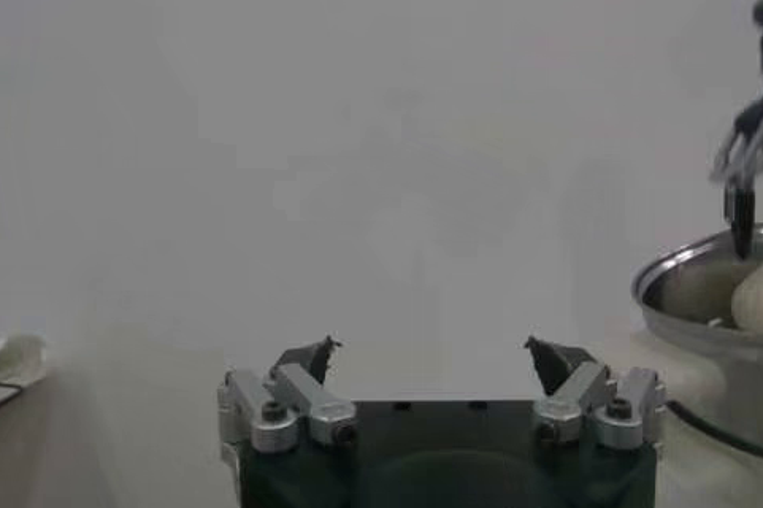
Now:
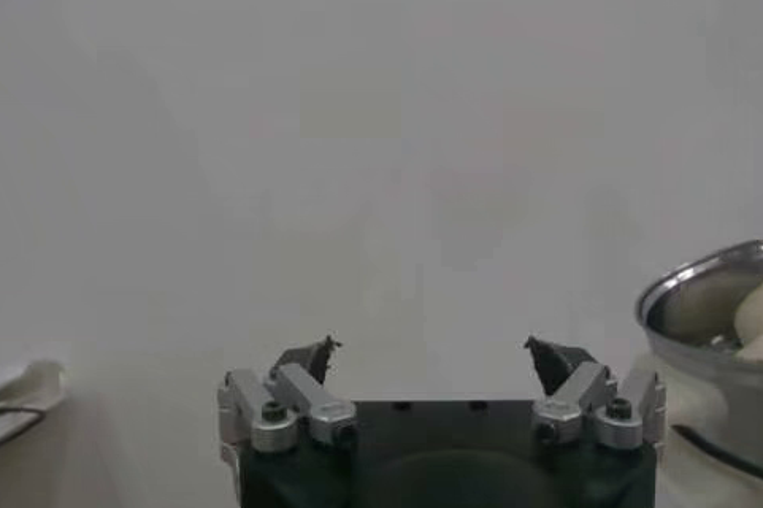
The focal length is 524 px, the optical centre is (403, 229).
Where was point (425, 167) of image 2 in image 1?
[421, 146]
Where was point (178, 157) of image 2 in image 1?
[168, 130]
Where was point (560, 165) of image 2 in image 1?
[558, 148]
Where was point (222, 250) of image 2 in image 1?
[212, 226]
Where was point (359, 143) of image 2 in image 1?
[354, 120]
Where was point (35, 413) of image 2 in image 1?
[15, 389]
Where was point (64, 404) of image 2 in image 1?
[45, 380]
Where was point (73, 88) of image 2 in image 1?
[61, 55]
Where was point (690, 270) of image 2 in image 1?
[689, 252]
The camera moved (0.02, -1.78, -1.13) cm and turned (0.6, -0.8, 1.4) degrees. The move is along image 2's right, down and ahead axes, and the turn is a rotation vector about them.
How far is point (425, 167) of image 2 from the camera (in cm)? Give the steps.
Same point in image 1: (421, 146)
Lens distortion: small
Without the rotation = (421, 146) rotated by (-0.6, 0.8, -1.4) degrees = (426, 151)
Parallax in y = 151 - 167 = -16 px
Pixels from centre = 151 - 229 = -78 px
Depth = (focal length * move down - pixels from centre * move ahead) / parallax = (524 * (-1.78) - (-78) * (-1.13)) / (-16) = (-932.72 - 88.14) / (-16) = -1020.86 / (-16) = 63.8 cm
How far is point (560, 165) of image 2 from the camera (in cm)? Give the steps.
Same point in image 1: (558, 148)
Lens distortion: small
Without the rotation = (558, 148) rotated by (-0.6, 0.8, -1.4) degrees = (564, 149)
Parallax in y = 149 - 165 = -16 px
Pixels from centre = 149 - 229 = -80 px
Depth = (focal length * move down - pixels from centre * move ahead) / parallax = (524 * (-1.78) - (-80) * (-1.13)) / (-16) = (-932.72 - 90.4) / (-16) = -1023.12 / (-16) = 63.9 cm
